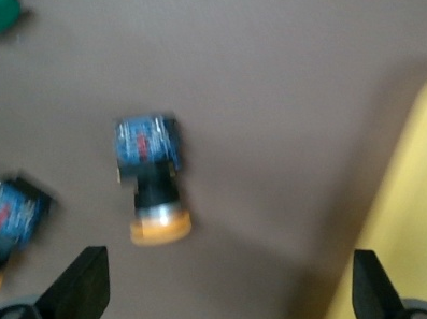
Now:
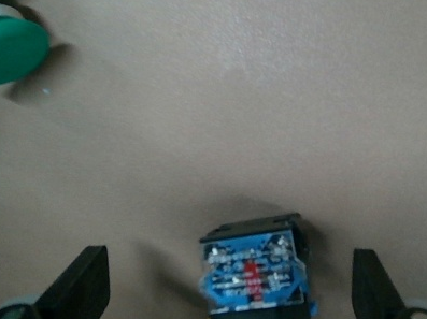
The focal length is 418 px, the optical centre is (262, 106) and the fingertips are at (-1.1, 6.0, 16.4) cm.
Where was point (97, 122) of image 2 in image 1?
[52, 61]
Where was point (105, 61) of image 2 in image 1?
[57, 22]
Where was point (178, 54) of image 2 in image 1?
[104, 19]
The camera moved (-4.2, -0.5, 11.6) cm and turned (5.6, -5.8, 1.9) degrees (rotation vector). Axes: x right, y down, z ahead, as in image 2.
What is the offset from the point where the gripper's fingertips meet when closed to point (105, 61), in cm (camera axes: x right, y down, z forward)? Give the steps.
Same point in image 1: (57, 22)
Lens distortion: small
Corrected for the turn = (57, 22) rotated by (-5.6, 5.8, -1.9) degrees = (108, 72)
Shift in y = 72 - 61 = 11 px
Pixels from centre = 72 - 106 = -34 px
Depth = (focal length × move down - pixels from centre × move ahead) / shift = (418 × (-0.5) - (-34) × 11.6) / 11 = (-209 - (-394.4)) / 11 = 185.4 / 11 = 16.9 cm
Right of the camera = (x - centre x) × depth / focal length = (105 - 262) × 16.9 / 418 = -6.3 cm
Down from the camera = (y - centre y) × depth / focal length = (61 - 106) × 16.9 / 418 = -1.8 cm
Offset = (right, down, depth) - fingertips = (-6.3, -1.8, 16.9) - (-1.1, 6.0, 16.4) = (-5.2, -7.8, 0.5) cm
Between the fingers? no
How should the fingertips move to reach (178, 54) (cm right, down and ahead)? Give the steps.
Same point in image 1: (104, 19)
Lens distortion: small
Corrected for the turn = (104, 19) rotated by (-5.6, 5.8, -1.9) degrees = (151, 67)
Shift in x = 151 - 178 = -27 px
Pixels from centre = 151 - 262 = -111 px
Depth = (focal length × move right - pixels from centre × move ahead) / shift = (418 × (-4.2) - (-111) × 11.6) / (-27) = (-1755.6 - (-1287.6)) / (-27) = -468 / (-27) = 17.3 cm
Right of the camera = (x - centre x) × depth / focal length = (178 - 262) × 17.3 / 418 = -3.5 cm
Down from the camera = (y - centre y) × depth / focal length = (54 - 106) × 17.3 / 418 = -2.2 cm
Offset = (right, down, depth) - fingertips = (-3.5, -2.2, 17.3) - (-1.1, 6.0, 16.4) = (-2.4, -8.2, 0.9) cm
Between the fingers? no
